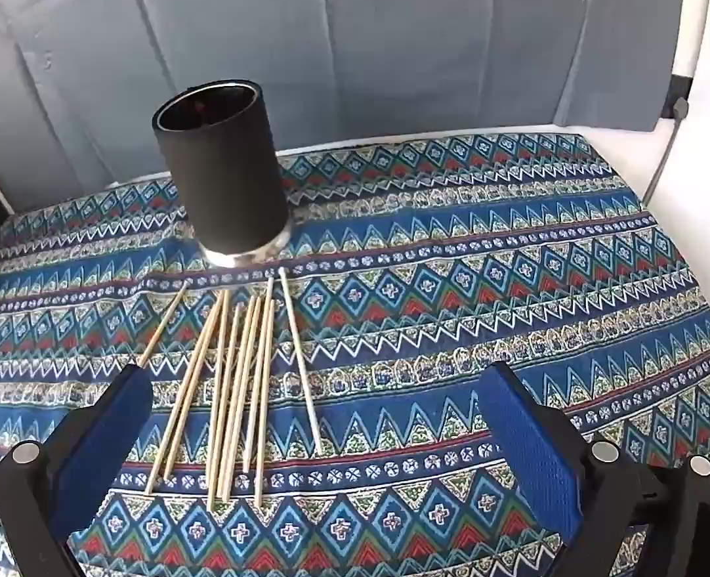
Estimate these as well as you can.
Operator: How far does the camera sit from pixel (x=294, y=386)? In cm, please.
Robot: Maybe 33.3 cm.
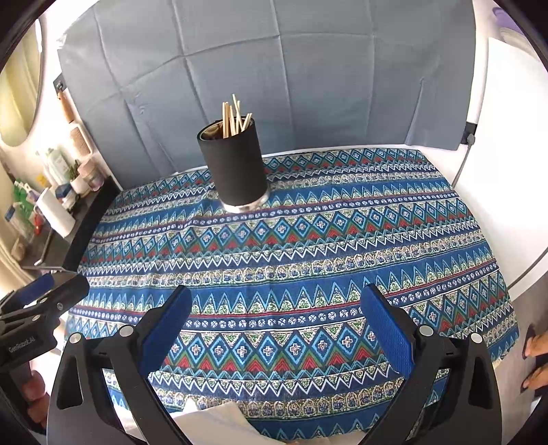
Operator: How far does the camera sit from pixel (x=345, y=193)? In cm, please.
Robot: Maybe 42.8 cm.
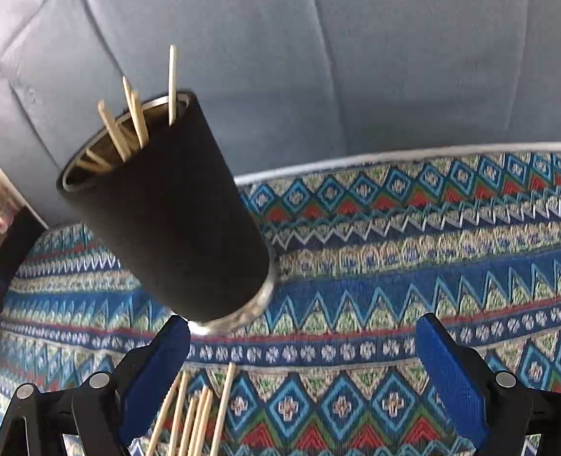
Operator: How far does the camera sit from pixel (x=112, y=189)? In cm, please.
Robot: Maybe 13.6 cm.
